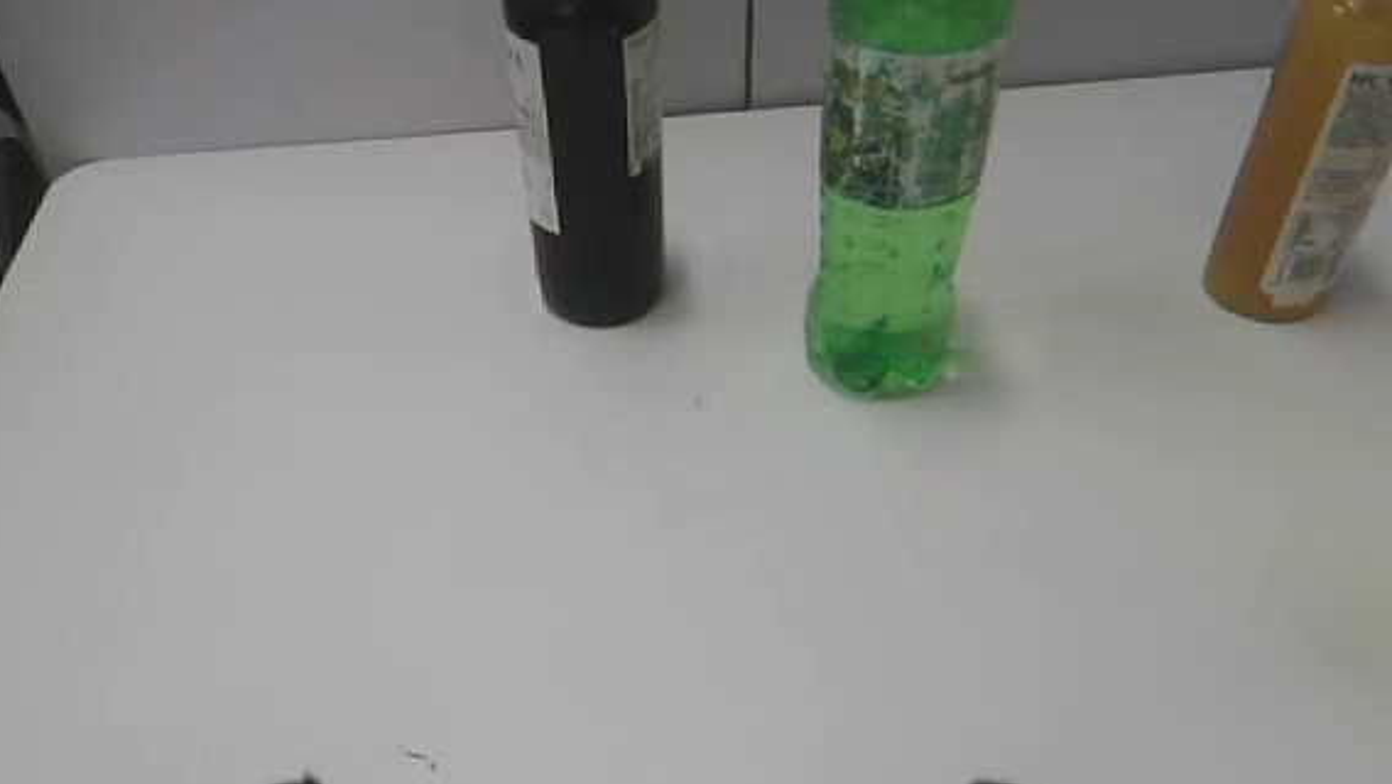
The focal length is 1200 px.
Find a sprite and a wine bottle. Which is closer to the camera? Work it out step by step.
Sprite: pixel (895, 207), depth ≈ 41.7 cm
Wine bottle: pixel (589, 172), depth ≈ 46.7 cm
Compare the depths: 41.7 < 46.7
Closer to the camera: sprite
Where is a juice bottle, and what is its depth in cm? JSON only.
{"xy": [1307, 184], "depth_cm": 45.8}
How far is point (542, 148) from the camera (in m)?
0.465
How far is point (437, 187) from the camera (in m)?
0.589
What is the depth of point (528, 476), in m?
0.455
